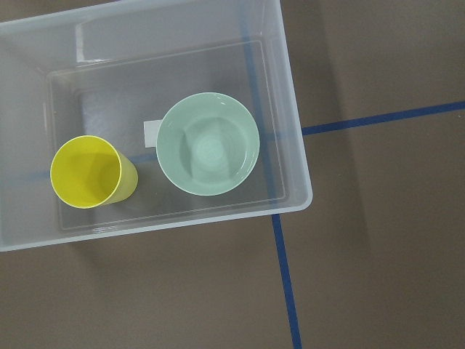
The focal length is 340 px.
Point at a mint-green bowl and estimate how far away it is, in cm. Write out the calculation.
Pixel: (208, 142)
Endpoints: (155, 144), (259, 144)
Size in the image = 259 - 155 = 104 px
Physical size ≈ 12.1 cm
Distance = focal length × physical size / size in the image = 340 × 12.1 / 104 = 39.6 cm
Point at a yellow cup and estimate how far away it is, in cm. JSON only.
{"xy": [91, 172], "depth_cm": 42.0}
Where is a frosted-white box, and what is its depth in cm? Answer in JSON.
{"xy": [294, 145], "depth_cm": 34.4}
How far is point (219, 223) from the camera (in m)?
0.42
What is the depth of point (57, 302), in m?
0.42
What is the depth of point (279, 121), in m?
0.42
